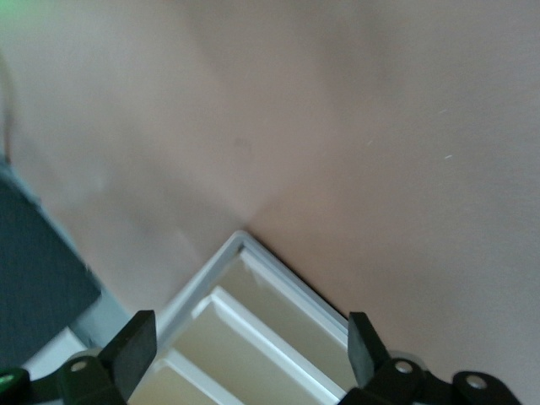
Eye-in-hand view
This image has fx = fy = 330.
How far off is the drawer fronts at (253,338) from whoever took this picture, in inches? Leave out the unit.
13.3
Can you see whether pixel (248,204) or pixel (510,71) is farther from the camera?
pixel (248,204)
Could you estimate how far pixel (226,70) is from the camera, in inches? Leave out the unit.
11.4
